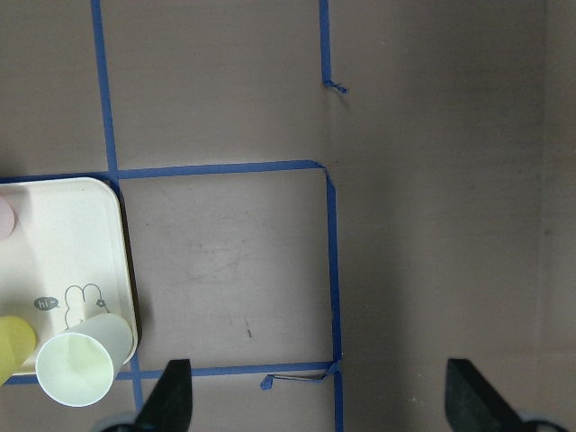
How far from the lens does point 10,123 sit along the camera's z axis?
452 millimetres

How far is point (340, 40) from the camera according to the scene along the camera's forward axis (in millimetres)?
442

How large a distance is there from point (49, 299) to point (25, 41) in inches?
11.16

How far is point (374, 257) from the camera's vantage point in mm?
476

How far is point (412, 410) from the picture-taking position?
50.3 centimetres

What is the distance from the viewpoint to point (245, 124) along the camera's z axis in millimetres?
454

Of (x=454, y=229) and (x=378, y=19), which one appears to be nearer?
(x=378, y=19)

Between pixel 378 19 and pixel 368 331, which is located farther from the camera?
pixel 368 331

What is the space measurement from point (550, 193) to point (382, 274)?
207mm

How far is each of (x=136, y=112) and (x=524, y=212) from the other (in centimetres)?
44.4

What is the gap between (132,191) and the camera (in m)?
0.46

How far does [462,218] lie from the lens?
1.541 feet

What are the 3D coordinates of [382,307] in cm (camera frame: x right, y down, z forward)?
(10.7, 10.4, 48.4)

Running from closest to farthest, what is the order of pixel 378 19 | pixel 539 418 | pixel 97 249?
pixel 378 19, pixel 97 249, pixel 539 418

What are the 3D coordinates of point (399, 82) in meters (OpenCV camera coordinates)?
(0.117, -0.146, 0.448)

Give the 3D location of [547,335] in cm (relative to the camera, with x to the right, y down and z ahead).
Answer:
(30.3, 13.8, 49.0)

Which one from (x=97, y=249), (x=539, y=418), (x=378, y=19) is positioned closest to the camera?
(x=378, y=19)

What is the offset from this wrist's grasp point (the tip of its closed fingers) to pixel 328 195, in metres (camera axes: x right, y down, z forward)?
(0.031, -0.082, 0.305)

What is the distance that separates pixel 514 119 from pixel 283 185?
0.26m

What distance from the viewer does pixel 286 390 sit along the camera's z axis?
0.50 meters

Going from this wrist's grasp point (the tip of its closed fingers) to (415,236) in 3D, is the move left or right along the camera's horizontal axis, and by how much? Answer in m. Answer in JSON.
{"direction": "right", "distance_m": 0.129}

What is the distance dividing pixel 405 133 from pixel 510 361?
0.30 metres

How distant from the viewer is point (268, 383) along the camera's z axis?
1.622 feet

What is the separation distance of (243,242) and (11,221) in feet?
0.83

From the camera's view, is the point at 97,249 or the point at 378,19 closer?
the point at 378,19

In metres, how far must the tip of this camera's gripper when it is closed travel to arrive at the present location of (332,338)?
0.34

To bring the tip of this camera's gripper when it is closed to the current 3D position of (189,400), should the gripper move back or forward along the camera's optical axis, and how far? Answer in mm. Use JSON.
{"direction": "back", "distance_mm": 18}
